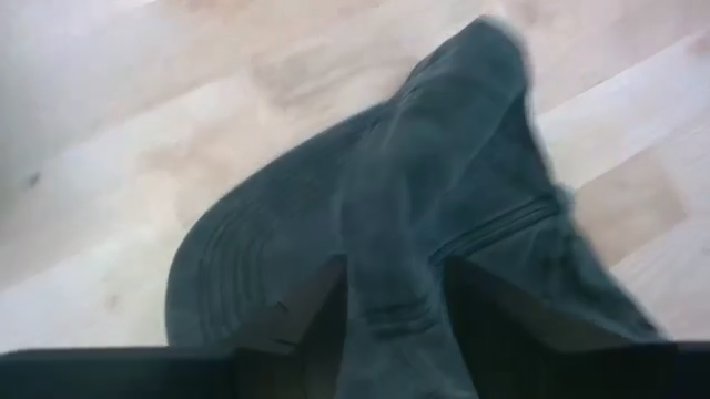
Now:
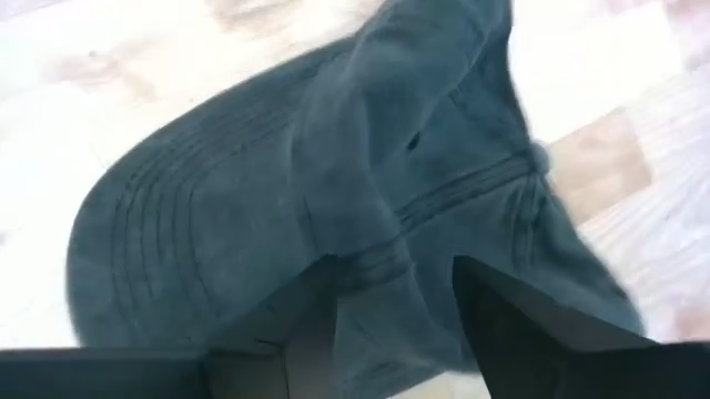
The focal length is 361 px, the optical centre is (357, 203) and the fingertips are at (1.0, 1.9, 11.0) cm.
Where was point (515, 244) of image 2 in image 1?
[545, 280]
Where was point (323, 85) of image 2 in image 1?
[366, 155]
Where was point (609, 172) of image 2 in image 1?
[641, 211]
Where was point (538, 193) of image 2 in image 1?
[563, 232]
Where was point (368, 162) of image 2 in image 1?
[407, 223]
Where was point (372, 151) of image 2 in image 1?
[410, 213]
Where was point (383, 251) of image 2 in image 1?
[417, 305]
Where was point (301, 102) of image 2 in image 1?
[347, 168]
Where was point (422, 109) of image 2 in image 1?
[454, 171]
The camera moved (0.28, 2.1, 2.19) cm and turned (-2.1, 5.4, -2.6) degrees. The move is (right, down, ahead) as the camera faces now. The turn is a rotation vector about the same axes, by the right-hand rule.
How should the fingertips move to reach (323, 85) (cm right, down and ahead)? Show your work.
Same point in image 1: (366, 155)
Lens distortion: small
Without the rotation = (366, 155) rotated by (2.1, -5.4, 2.6) degrees = (334, 141)
Parallax in y = 141 - 85 = 56 px
Pixels from centre = 141 - 203 = -62 px
Depth = (focal length · move down - pixels from centre · move ahead) / parallax = (361 · 2.1 - (-62) · 2.19) / 56 = (758.1 - (-135.78)) / 56 = 893.88 / 56 = 16.0 cm
Right of the camera = (x - centre x) · depth / focal length = (323 - 357) · 16.0 / 361 = -1.5 cm
Down from the camera = (y - centre y) · depth / focal length = (85 - 203) · 16.0 / 361 = -5.2 cm
From the fingertips = (right, down, depth) - fingertips = (-1.5, -5.2, 16.0) - (1.0, 1.9, 11.0) = (-2.5, -7.1, 5.0) cm
Would closing now pinch that exact spot? no
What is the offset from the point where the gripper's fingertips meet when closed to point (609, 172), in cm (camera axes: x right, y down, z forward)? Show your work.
Same point in image 1: (641, 211)
Lens distortion: small
Without the rotation = (641, 211) rotated by (2.1, -5.4, 2.6) degrees = (589, 209)
Parallax in y = 209 - 172 = 37 px
Pixels from centre = 209 - 203 = 6 px
Depth = (focal length · move down - pixels from centre · move ahead) / parallax = (361 · 2.1 - 6 · 2.19) / 37 = (758.1 - 13.14) / 37 = 744.96 / 37 = 20.1 cm
Right of the camera ≈ 14.2 cm
Down from the camera ≈ -1.7 cm
From the fingertips = (right, down, depth) - fingertips = (14.2, -1.7, 20.1) - (1.0, 1.9, 11.0) = (13.2, -3.6, 9.1) cm
Would closing now pinch that exact spot? no
